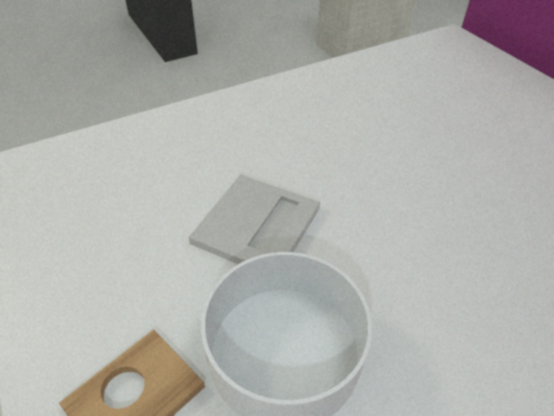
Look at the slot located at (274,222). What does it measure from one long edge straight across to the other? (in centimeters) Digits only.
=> 2
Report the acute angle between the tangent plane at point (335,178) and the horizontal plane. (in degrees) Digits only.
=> 0
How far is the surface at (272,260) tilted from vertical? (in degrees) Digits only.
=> 1
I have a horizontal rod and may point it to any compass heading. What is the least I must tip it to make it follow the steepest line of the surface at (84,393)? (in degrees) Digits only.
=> 0
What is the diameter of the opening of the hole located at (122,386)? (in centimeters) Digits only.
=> 3
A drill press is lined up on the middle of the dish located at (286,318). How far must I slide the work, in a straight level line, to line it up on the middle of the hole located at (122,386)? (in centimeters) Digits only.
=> 12
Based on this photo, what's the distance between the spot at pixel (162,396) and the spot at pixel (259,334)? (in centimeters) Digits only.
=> 8
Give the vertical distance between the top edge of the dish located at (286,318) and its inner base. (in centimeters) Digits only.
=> 5
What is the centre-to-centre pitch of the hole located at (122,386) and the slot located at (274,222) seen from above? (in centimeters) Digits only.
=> 19
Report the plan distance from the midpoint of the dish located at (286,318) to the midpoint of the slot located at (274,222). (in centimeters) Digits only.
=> 12
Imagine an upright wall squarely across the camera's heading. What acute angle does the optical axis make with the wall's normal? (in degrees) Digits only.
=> 46
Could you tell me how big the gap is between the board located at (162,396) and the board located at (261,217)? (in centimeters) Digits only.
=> 9
